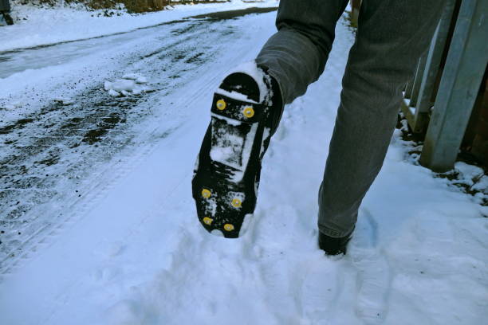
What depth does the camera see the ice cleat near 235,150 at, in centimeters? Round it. 69 centimeters
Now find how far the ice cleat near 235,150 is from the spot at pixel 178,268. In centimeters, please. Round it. 33 centimeters
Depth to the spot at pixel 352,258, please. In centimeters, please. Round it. 91 centimeters
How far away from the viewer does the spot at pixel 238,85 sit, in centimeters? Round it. 66 centimeters
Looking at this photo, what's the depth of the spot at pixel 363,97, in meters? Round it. 0.73 meters
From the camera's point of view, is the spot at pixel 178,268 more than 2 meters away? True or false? False
